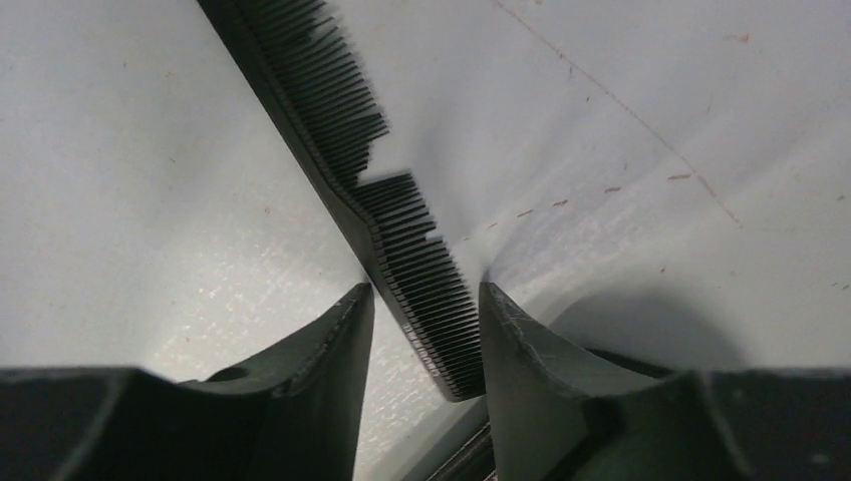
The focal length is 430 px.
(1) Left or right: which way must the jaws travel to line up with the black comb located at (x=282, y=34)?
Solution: Left
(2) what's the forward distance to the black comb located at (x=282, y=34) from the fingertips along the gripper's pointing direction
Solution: 0.03 meters
